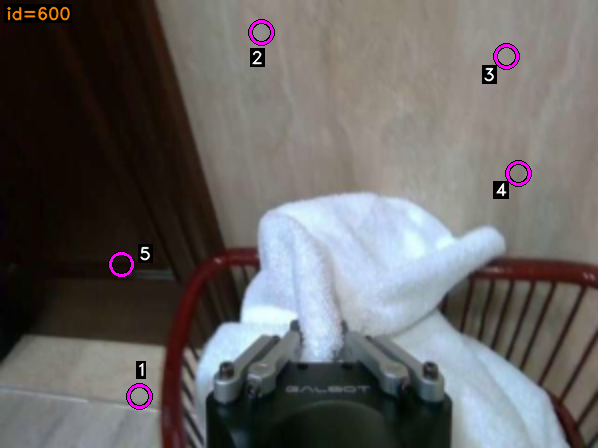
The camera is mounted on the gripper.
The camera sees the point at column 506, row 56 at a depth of 217 mm.
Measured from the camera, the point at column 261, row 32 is 236 mm away.
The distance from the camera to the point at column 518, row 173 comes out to 253 mm.
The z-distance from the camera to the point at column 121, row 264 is 576 mm.
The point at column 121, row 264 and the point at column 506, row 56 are 634 mm apart.
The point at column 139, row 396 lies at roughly 664 mm from the camera.
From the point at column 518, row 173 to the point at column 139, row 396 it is 757 mm.
